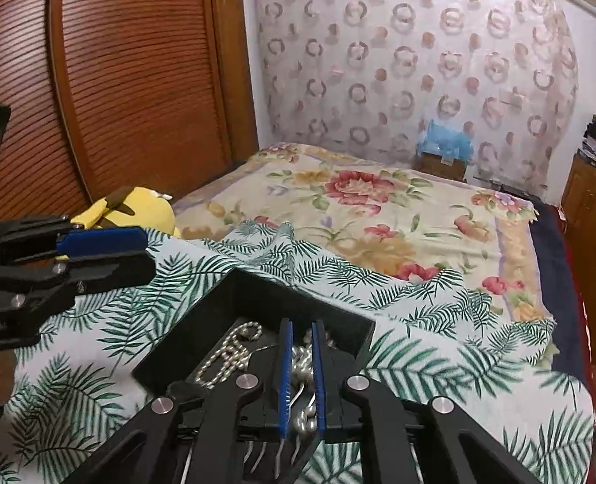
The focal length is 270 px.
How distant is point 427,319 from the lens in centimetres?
48.4

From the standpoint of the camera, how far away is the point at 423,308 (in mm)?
515

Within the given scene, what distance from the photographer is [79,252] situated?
0.105 m

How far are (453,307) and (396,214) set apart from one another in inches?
18.43

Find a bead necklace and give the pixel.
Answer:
[303,361]

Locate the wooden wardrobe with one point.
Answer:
(104,73)

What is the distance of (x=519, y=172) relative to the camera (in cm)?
136.1

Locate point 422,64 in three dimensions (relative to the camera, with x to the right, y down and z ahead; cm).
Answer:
(80.1, -118.0, 137.4)

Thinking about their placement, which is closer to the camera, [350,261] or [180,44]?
[350,261]

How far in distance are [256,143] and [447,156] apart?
5.053 feet

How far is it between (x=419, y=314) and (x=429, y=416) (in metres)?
0.505

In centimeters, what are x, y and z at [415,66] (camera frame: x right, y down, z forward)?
(76.0, -117.4, 140.5)

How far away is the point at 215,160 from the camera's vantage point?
1.225 metres

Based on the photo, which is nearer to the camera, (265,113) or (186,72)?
(186,72)

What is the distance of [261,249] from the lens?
28.93 inches

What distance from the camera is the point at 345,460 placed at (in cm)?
14.3

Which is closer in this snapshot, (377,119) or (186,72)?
(186,72)

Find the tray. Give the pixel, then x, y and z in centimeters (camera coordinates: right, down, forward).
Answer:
(258, 290), at (-3.3, 4.0, 22.2)

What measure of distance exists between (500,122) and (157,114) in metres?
1.927

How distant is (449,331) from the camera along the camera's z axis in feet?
1.467
